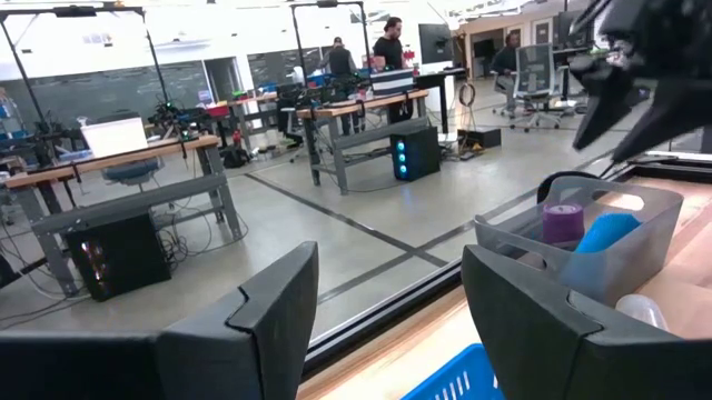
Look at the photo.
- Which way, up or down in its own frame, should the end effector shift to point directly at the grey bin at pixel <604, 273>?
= down
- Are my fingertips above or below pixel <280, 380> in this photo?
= Above.
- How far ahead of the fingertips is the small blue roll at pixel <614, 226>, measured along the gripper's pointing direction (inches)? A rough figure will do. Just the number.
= 9
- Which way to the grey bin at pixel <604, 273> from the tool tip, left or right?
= right
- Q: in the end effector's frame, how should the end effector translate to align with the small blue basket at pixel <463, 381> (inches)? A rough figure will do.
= 2 right, 6 down
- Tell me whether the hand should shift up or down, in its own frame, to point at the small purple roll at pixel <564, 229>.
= down
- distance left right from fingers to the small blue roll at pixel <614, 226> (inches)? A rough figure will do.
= 10 right
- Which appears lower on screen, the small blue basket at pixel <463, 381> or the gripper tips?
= The small blue basket at pixel <463, 381>.
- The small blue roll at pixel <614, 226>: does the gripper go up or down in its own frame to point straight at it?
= down
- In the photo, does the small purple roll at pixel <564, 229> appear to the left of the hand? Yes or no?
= No.
